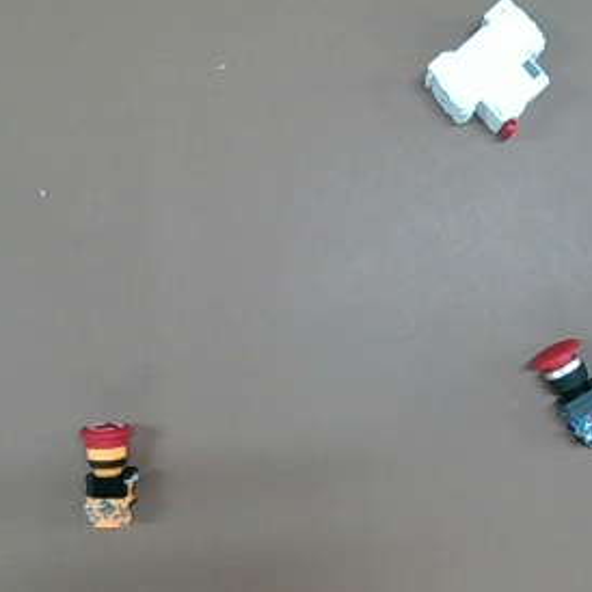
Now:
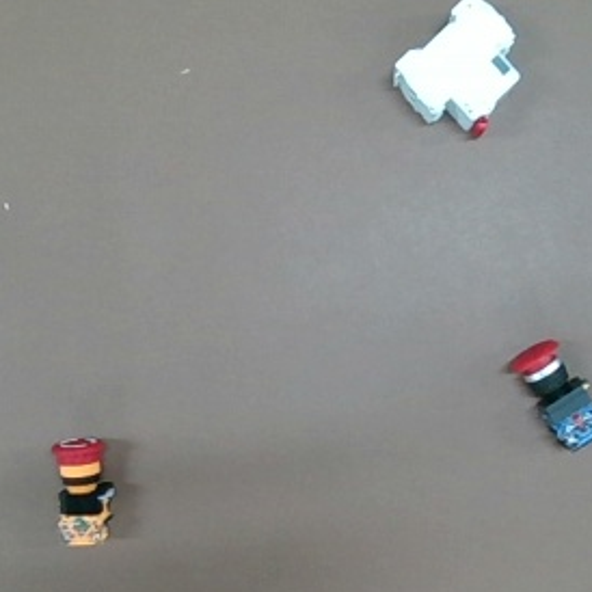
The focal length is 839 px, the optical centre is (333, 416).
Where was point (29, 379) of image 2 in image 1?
[59, 363]
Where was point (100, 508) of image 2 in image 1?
[125, 492]
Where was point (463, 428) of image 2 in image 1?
[483, 424]
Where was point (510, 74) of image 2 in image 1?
[540, 78]
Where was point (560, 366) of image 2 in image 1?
[580, 365]
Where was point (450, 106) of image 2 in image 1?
[480, 108]
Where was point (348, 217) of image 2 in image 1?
[377, 213]
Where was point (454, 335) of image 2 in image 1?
[477, 333]
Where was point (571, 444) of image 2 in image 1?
[589, 441]
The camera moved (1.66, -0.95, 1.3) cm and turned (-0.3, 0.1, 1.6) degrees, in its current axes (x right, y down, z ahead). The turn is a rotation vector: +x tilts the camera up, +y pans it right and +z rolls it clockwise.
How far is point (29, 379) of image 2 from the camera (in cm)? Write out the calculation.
Match in image 1: (59, 363)
Lens distortion: small
Corrected for the turn = (59, 363) rotated by (0.3, -0.1, -1.6) degrees = (56, 366)
Parallax in x = 56 - 29 = 27 px
Pixels from centre = 56 - 333 = -277 px
Depth = (focal length × move right - pixels from centre × move ahead) / parallax = (839 × 1.66 - (-277) × 1.3) / 27 = (1392.74 - (-360.1)) / 27 = 1752.84 / 27 = 64.9 cm
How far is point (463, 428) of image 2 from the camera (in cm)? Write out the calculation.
Match in image 1: (483, 424)
Lens distortion: small
Corrected for the turn = (483, 424) rotated by (0.3, -0.1, -1.6) degrees = (482, 415)
Parallax in x = 482 - 463 = 19 px
Pixels from centre = 482 - 333 = 149 px
Depth = (focal length × move right - pixels from centre × move ahead) / parallax = (839 × 1.66 - 149 × 1.3) / 19 = (1392.74 - 193.7) / 19 = 1199.04 / 19 = 63.1 cm
